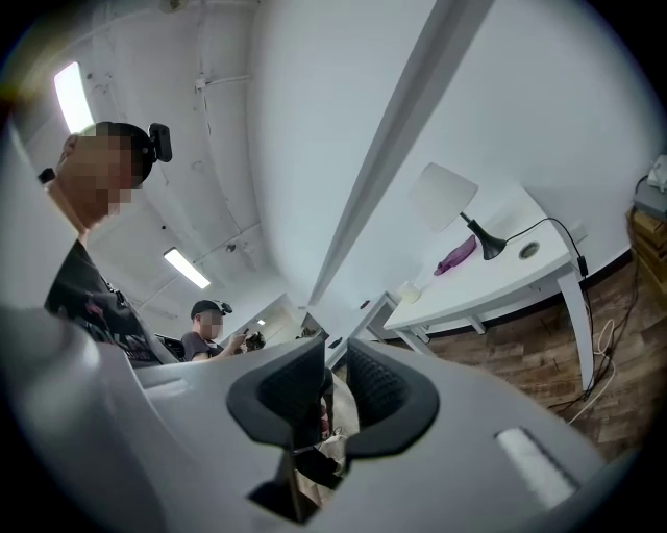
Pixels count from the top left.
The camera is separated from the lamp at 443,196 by 0.40 metres.
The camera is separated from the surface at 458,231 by 0.76 metres.
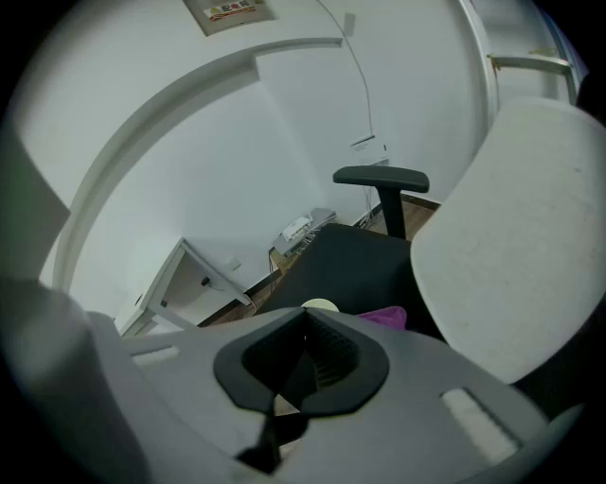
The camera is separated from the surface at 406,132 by 0.69 metres.
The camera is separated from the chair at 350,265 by 0.37 metres.
